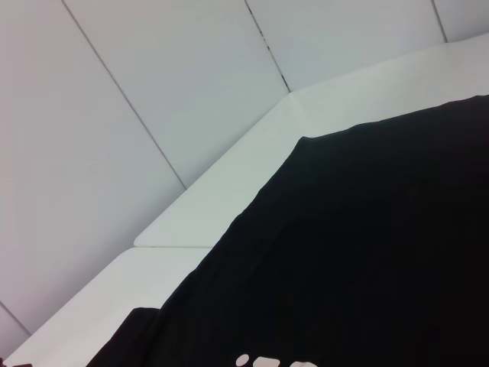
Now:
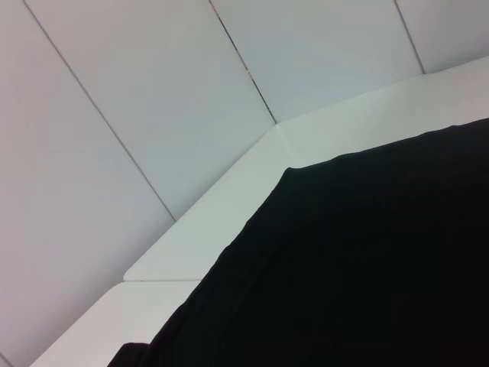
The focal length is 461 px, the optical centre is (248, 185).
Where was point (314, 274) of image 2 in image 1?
[328, 244]
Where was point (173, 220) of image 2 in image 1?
[184, 188]
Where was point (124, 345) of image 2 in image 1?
[134, 309]
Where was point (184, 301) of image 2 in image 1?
[195, 268]
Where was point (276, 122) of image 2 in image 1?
[289, 91]
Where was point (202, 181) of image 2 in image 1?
[212, 149]
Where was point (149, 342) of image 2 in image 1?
[159, 308]
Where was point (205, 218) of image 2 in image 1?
[215, 186]
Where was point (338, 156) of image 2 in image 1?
[356, 125]
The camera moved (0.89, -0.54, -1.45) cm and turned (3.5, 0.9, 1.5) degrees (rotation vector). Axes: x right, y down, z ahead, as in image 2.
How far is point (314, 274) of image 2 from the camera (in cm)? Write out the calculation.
In image 1: (328, 244)
Lens distortion: small
Without the rotation = (328, 244) rotated by (-3.5, -0.9, -1.5) degrees = (323, 271)
Disparity in x = 323 - 314 = 9 px, too small to triangulate
Depth by eye: about 51.7 cm
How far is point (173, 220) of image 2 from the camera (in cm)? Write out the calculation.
In image 1: (184, 188)
Lens distortion: small
Without the rotation = (184, 188) rotated by (-3.5, -0.9, -1.5) degrees = (177, 218)
Disparity in x = 177 - 173 = 4 px, too small to triangulate
Depth by eye: about 97.8 cm
